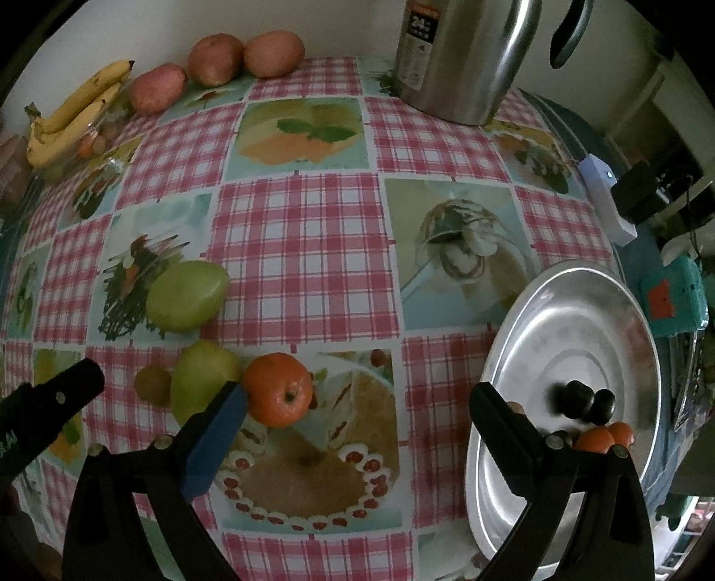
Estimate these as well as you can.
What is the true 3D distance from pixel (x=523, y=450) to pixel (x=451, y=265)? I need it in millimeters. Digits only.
133
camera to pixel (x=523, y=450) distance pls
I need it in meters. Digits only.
0.064
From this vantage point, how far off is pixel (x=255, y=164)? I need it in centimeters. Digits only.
18.8
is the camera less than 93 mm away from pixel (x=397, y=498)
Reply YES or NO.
NO
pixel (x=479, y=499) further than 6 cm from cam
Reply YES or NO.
YES
